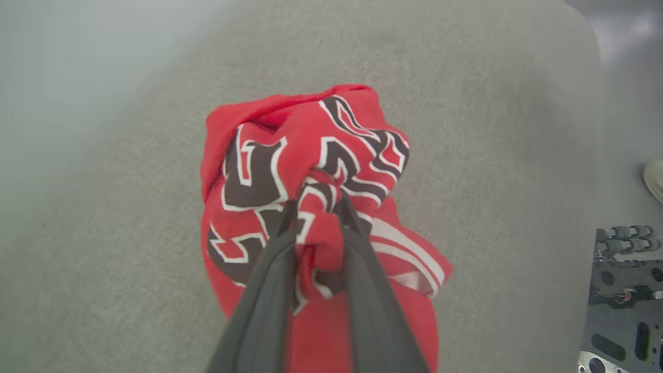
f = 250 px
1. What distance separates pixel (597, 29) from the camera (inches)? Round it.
about 14 inches
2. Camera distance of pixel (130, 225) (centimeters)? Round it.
about 22 centimeters
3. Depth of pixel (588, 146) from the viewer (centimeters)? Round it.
about 28 centimeters
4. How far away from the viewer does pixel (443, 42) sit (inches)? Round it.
about 13 inches
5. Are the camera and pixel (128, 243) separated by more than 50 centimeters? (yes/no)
no
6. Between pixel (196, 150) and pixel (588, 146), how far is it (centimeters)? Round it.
about 43 centimeters
